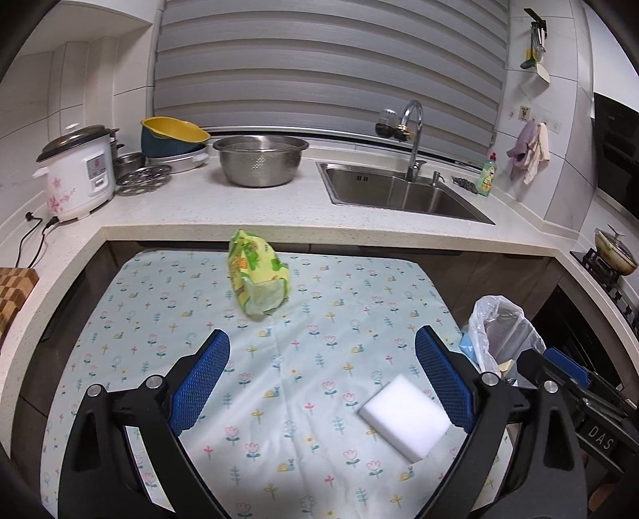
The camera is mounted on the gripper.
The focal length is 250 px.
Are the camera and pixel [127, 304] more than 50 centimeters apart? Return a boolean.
False
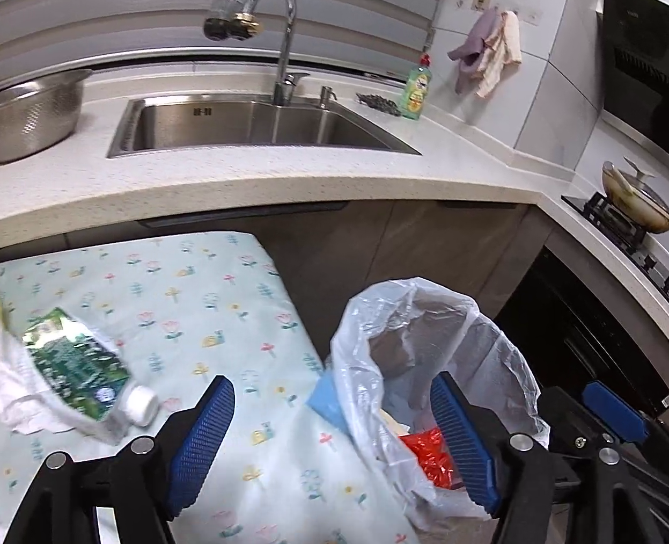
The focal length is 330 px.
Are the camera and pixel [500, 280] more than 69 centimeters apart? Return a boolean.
True
